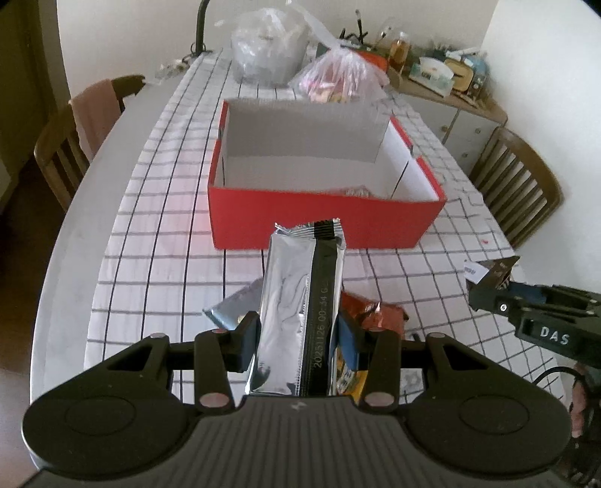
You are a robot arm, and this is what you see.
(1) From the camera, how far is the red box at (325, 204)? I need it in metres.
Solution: 0.286 m
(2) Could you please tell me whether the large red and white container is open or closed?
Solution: It is open at the top, so its white interior can be seen.
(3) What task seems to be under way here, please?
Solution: The gripper seems to be picking up or moving a silver packet, perhaps to place it in the open box on the table.
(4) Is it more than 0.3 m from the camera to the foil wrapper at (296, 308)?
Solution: No
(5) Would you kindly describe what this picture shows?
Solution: A black two-fingered gripper holds a shiny silver packet over a table with a white and dark checked cloth, where there are other packets, an open red box and plastic bags, with wooden chairs on either side and part of another robotic device at the right.
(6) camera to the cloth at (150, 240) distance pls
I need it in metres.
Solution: 0.336 m
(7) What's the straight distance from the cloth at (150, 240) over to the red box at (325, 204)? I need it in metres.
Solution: 0.231 m
